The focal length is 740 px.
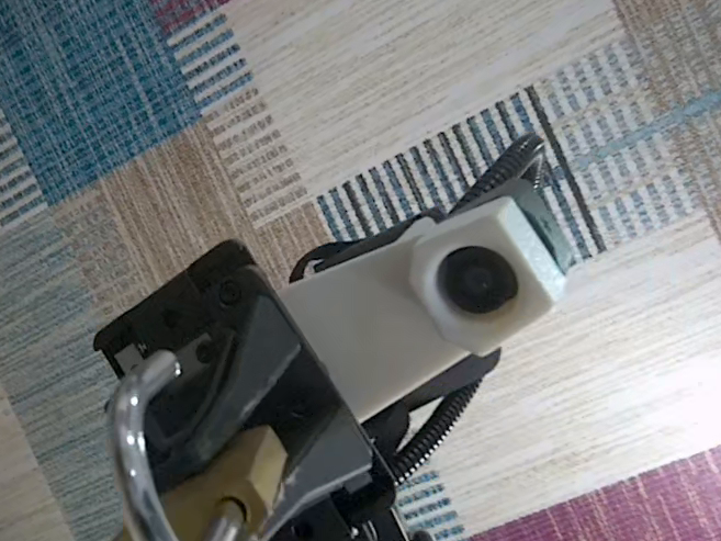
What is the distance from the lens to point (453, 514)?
2.682 ft

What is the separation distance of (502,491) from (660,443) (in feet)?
0.480

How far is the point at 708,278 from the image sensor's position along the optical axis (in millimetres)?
802

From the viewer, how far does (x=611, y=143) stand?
0.778 metres

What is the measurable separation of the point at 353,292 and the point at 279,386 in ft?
0.137

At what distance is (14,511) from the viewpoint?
784 millimetres

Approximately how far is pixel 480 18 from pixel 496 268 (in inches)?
22.40

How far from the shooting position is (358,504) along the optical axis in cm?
26.1

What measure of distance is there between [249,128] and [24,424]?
0.398 m

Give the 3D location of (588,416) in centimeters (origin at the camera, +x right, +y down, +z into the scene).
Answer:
(20.3, 13.2, 81.3)

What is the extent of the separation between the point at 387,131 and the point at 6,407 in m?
0.498

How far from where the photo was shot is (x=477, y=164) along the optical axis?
77.1 centimetres

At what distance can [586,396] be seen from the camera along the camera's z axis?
0.809m

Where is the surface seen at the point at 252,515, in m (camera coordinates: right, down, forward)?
(-0.023, 0.049, 0.157)

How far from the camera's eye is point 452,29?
0.754 meters

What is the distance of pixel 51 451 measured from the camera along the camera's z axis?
777 millimetres

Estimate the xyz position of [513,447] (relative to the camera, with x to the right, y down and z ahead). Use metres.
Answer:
(0.137, 0.164, 0.812)
